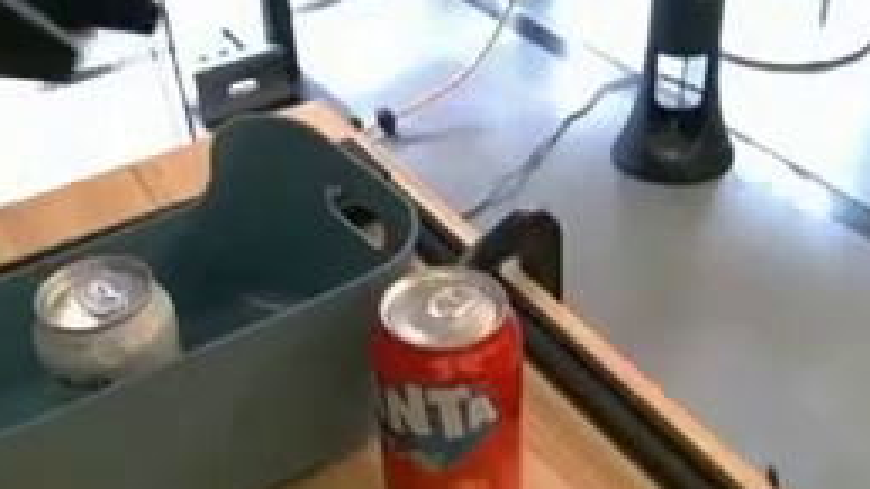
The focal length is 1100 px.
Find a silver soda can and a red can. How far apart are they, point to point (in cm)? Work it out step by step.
Silver soda can: at (102, 308), depth ~ 50.5 cm
Red can: at (446, 338), depth ~ 44.6 cm
Gap in the image plane ~ 15.2 cm
Depth gap = 50.5 - 44.6 = 5.9 cm
Distance = sqrt(gap in the image plane**2 + depth gap**2) = sqrt(15.2**2 + 5.9**2) = 16.3 cm
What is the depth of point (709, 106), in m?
2.276
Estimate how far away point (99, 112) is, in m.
2.757
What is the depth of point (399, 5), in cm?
308.1
